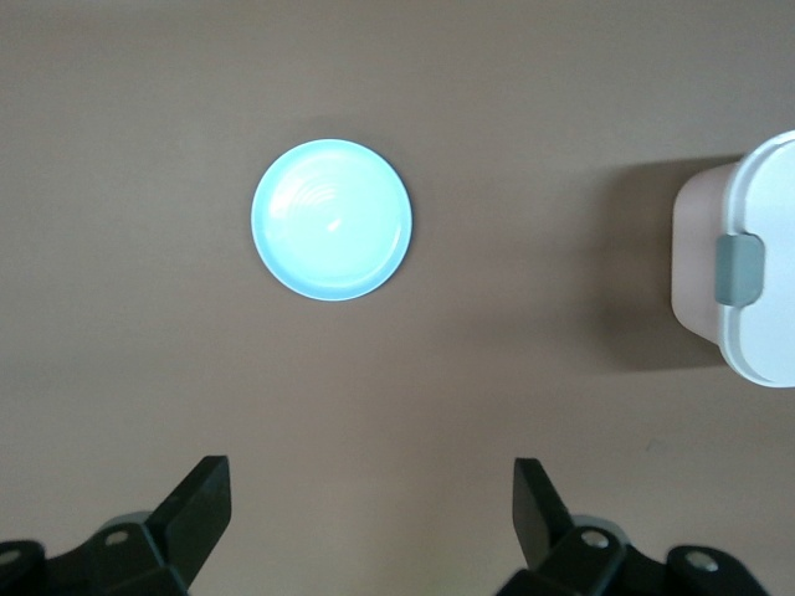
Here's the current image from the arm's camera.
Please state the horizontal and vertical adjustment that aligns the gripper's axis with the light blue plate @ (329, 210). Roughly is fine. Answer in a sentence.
Aligning the claw with the light blue plate @ (329, 210) in gripper coordinates takes 75 millimetres left and 136 millimetres up.
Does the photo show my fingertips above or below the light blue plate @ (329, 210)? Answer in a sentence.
The fingertips appear below the light blue plate @ (329, 210) in the photo.
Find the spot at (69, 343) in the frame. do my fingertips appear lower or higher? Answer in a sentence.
In the frame, the fingertips appear lower than the spot at (69, 343).
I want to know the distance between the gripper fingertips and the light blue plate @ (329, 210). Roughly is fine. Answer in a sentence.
The light blue plate @ (329, 210) lies roughly 443 millimetres from the fingertips.
